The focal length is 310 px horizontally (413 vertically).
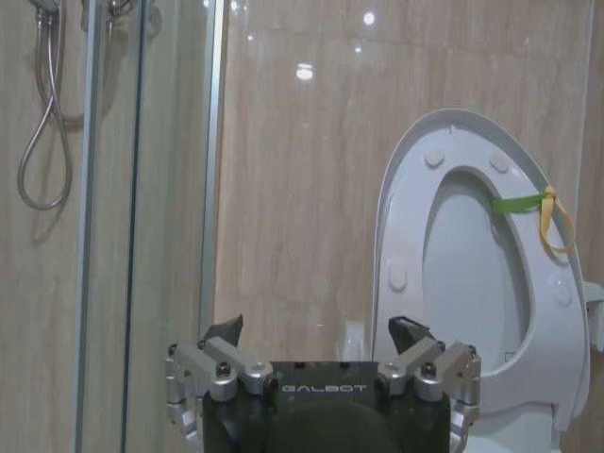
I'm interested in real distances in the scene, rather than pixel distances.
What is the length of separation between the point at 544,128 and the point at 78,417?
1204 mm

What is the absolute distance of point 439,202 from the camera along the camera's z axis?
0.644m

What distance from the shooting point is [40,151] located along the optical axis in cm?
89.6

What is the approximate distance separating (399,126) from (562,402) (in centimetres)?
61.1

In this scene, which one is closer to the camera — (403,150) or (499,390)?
(499,390)

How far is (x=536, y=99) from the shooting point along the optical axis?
901 mm

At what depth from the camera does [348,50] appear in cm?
90.7

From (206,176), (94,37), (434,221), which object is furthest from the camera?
(206,176)

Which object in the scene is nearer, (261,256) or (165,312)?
(165,312)

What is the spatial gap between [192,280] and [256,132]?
1.190 ft

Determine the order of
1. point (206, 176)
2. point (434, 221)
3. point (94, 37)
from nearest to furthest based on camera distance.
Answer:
point (94, 37), point (434, 221), point (206, 176)

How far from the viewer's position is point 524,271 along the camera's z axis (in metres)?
0.587

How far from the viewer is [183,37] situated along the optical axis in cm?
68.7

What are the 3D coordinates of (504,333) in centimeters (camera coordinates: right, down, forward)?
(40.2, 15.7, 60.0)

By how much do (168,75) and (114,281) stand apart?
0.341 meters

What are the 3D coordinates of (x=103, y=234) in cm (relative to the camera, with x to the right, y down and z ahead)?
(-27.4, 0.7, 42.1)

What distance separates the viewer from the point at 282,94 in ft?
2.968

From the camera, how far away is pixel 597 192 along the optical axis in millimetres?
843

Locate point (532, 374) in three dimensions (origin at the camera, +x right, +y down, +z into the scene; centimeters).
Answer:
(41.1, 19.6, 53.8)

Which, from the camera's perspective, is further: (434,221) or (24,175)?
(24,175)

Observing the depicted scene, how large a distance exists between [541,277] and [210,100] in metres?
0.819

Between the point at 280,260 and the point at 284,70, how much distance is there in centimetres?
42.0

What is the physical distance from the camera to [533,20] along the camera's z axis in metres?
0.896
